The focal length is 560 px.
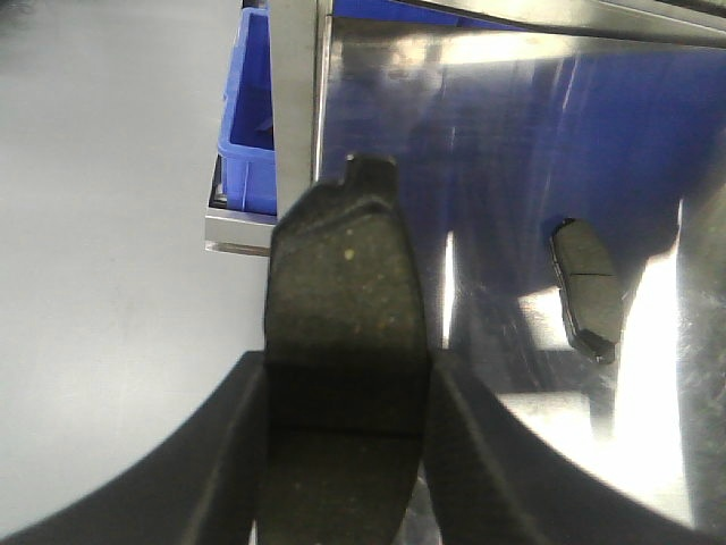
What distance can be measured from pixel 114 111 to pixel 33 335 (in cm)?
61.3

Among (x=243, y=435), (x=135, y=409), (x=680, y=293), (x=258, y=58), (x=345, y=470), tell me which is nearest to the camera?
(x=243, y=435)

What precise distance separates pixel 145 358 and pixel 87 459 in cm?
20.9

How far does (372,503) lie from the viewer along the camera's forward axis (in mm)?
119

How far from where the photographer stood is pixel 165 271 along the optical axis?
4.125 feet

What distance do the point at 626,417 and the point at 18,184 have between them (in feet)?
4.622

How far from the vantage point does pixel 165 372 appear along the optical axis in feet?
3.759

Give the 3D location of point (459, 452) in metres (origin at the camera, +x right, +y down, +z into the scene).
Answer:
(0.017, 0.033, 0.090)

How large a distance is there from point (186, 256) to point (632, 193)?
102.1 centimetres

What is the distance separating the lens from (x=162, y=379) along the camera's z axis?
113.9 cm

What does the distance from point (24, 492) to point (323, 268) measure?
1.164 metres

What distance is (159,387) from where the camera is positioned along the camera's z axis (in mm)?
1130

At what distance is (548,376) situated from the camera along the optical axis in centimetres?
35.7

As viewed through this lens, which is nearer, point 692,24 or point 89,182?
point 692,24

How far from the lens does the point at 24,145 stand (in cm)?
140.1

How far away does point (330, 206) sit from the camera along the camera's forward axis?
11.6 cm

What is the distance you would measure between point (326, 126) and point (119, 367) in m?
0.887

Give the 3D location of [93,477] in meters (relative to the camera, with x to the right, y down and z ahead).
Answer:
(-0.473, 0.424, 1.038)

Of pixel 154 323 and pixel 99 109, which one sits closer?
pixel 154 323

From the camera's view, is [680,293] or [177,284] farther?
[177,284]

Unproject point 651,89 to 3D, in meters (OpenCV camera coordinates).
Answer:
(0.287, -0.150, 0.542)

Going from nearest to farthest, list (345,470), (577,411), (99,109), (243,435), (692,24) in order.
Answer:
(243,435), (345,470), (577,411), (692,24), (99,109)

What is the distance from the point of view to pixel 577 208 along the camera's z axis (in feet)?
1.440
